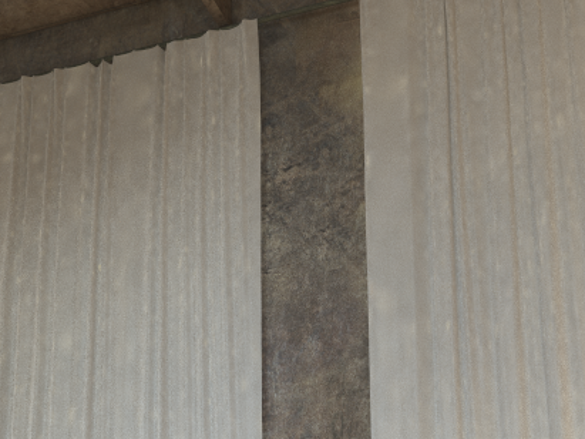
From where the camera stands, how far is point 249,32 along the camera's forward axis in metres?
12.1

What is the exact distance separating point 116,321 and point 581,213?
409 centimetres

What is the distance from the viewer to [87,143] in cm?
1217

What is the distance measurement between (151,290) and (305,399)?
1.79 meters

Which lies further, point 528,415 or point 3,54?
point 3,54

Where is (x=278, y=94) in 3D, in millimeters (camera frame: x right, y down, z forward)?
(-126, -1097, 11855)

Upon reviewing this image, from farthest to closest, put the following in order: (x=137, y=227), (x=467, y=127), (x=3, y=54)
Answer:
1. (x=3, y=54)
2. (x=137, y=227)
3. (x=467, y=127)

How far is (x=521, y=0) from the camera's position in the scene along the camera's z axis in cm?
1116

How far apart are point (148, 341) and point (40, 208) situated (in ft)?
6.45

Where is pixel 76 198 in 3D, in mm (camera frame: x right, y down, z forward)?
(-1997, -172, 11902)

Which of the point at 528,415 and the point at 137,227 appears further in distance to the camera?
the point at 137,227

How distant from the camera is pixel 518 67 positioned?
10.9 metres

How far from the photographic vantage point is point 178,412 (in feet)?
34.2

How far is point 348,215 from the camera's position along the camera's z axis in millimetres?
10974

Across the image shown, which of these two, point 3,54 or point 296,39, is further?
point 3,54

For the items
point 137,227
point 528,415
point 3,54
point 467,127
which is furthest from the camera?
point 3,54

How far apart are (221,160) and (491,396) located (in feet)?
11.3

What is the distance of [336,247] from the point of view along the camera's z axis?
10858 mm

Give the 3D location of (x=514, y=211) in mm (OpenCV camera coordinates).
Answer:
(1790, -58, 10275)

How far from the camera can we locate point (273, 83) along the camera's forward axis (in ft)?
39.2

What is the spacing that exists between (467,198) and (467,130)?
24.8 inches

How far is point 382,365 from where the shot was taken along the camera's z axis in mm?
9979

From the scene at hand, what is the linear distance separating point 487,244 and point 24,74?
537 cm
